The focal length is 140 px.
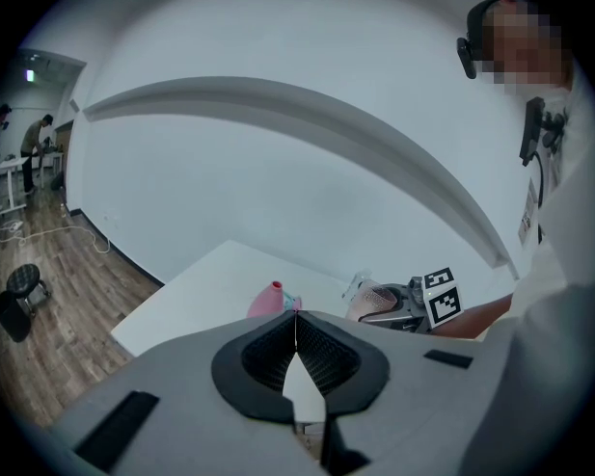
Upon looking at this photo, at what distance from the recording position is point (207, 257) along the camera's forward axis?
20.10 inches

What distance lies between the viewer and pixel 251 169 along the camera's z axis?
2.150 ft

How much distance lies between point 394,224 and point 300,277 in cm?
55.9

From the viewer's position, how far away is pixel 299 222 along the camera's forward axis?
2.328 ft

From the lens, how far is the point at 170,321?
239 mm

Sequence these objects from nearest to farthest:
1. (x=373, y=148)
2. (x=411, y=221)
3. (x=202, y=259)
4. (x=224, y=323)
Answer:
(x=224, y=323) < (x=202, y=259) < (x=373, y=148) < (x=411, y=221)

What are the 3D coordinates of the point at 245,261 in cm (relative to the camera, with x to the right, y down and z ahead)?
(-22.2, 10.1, 59.2)

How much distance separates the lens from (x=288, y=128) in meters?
0.59

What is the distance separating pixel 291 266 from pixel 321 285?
17.2 centimetres

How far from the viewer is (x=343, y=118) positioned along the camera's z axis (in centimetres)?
51.9

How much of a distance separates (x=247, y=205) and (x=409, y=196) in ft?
2.75

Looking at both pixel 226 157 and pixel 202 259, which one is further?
pixel 226 157

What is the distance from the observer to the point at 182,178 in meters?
0.69

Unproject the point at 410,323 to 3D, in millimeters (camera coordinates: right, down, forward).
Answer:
(207, 155, 203)

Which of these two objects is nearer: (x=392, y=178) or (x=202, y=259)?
(x=202, y=259)

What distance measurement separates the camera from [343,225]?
2.300 feet

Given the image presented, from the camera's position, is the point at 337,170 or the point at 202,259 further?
the point at 337,170

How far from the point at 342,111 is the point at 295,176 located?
1.156 ft

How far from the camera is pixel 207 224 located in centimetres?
75.0

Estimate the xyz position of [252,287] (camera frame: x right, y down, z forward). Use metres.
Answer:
(-0.155, 0.170, 0.467)

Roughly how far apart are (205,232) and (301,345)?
2.847ft

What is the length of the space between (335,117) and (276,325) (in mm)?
778

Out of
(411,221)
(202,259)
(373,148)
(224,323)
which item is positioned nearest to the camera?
(224,323)
